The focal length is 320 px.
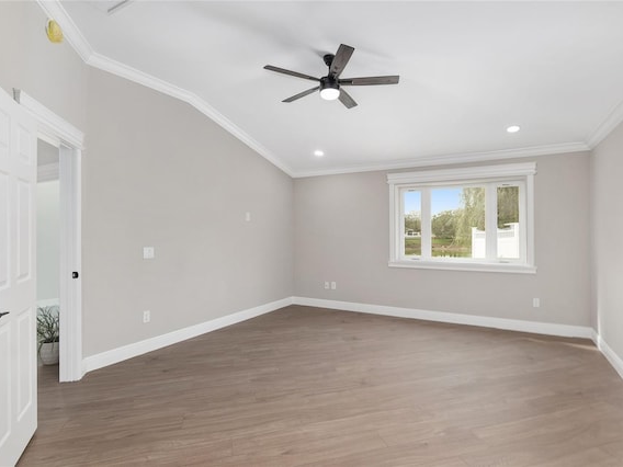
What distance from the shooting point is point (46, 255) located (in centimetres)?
545

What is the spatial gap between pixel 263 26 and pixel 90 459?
10.4 ft

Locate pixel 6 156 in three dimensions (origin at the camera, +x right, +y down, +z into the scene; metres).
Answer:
(-1.67, -0.43, 1.87)

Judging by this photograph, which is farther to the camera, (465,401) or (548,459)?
(465,401)

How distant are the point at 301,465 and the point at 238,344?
2.20m

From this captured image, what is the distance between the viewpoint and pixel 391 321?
4.75m

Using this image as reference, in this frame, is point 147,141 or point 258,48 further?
point 147,141

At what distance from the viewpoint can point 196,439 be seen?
212 centimetres

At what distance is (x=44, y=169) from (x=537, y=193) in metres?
7.07

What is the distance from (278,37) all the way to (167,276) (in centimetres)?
282

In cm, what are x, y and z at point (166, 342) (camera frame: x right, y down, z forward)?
(-169, 127, 388)

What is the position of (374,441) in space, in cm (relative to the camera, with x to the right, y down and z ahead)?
(40, 131, 203)

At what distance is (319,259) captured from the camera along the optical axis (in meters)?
5.78

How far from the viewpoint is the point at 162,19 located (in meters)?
2.70

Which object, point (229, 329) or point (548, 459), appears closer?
point (548, 459)

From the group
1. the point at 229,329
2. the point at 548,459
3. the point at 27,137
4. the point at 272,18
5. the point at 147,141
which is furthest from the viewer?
the point at 229,329

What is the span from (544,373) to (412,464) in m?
1.95

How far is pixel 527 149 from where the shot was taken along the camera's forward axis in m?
4.08

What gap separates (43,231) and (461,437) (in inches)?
253

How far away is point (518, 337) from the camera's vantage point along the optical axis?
395 centimetres

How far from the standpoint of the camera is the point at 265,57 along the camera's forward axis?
304cm

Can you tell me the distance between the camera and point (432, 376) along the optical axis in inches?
116

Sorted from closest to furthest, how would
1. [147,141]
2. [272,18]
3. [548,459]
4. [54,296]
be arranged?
[548,459] < [272,18] < [147,141] < [54,296]
